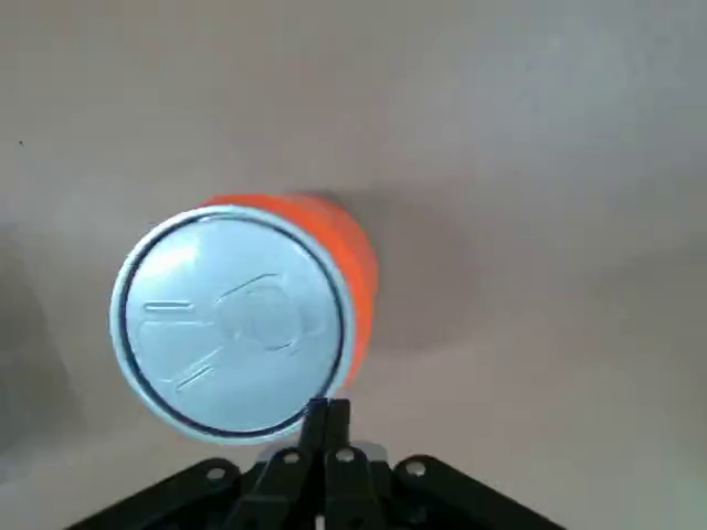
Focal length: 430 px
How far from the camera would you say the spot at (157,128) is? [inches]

18.6 inches or so.

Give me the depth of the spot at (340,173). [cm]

Approximately 46.2 centimeters.

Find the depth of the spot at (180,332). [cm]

Roughly 28.8 centimeters from the viewpoint.

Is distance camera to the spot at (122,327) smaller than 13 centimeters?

no

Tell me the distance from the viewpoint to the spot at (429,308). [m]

About 0.474 meters.

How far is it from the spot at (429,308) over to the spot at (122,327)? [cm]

approx 30.3 centimeters

